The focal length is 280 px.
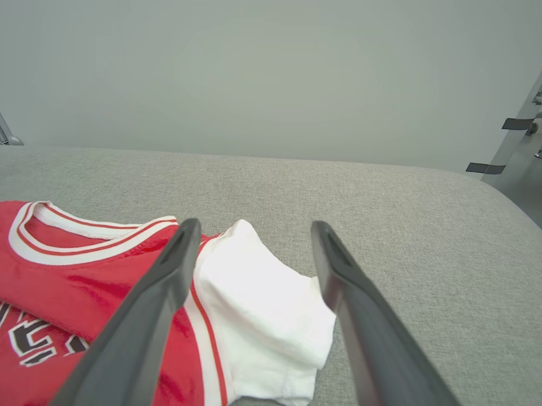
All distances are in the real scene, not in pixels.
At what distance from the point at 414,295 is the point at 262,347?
5.37 inches

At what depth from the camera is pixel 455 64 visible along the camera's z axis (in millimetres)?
471

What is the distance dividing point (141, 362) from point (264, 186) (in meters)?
0.296

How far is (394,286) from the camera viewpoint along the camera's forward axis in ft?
0.789

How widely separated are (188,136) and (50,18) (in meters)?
0.362

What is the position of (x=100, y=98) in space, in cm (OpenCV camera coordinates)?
(-39.8, -24.4, 60.5)

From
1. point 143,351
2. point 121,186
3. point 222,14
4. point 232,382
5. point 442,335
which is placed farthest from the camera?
point 222,14

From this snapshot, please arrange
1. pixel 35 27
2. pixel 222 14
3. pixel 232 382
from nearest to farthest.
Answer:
pixel 232 382 → pixel 222 14 → pixel 35 27

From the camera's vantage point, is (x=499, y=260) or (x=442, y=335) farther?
(x=499, y=260)

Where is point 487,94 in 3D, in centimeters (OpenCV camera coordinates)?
(36.8, -18.6, 49.3)

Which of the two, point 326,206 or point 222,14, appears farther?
point 222,14

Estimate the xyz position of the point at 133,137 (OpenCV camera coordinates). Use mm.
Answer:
(-344, -163, 659)

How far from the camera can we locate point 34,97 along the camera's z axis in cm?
62.9

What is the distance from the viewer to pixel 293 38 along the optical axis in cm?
47.9

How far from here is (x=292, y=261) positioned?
25.0 cm

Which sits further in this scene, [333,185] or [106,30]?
[106,30]

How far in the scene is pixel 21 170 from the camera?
350 mm

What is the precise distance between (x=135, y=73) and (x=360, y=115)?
47.0 centimetres

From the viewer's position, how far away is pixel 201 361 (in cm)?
17.0

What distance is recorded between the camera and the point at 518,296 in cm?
24.7

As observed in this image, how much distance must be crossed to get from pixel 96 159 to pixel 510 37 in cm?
65.8

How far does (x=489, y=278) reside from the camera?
10.21 inches

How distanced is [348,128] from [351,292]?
1.758 ft
